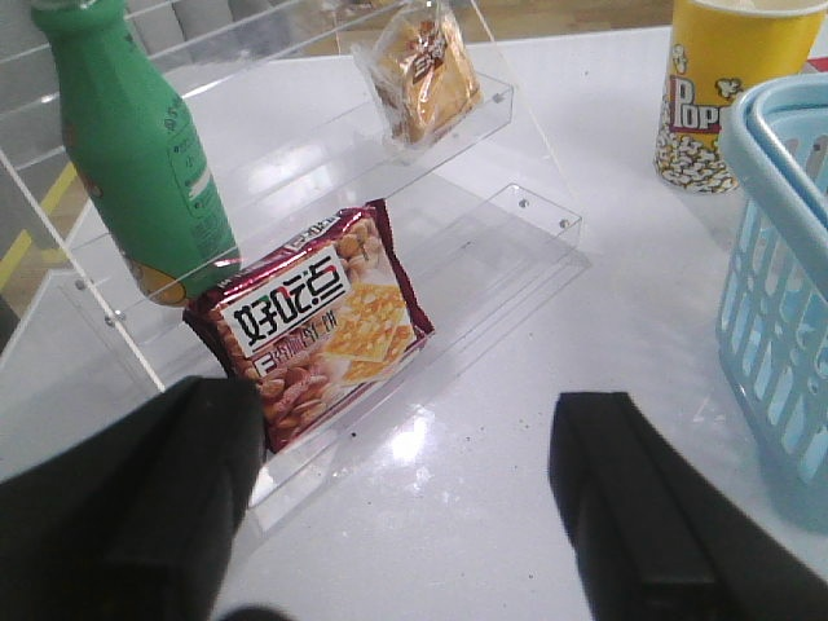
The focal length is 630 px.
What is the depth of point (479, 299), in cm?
52.2
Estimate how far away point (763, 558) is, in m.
0.071
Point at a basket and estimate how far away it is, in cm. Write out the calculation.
Location: (771, 330)
Edges: (772, 80), (772, 462)
Size in pixels = 462 - 80 = 382 px
True size ~ 22.9 cm
Distance from the camera = focal length * true size / size in pixels = 630 * 22.9 / 382 = 37.8 cm
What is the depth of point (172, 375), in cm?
49.1
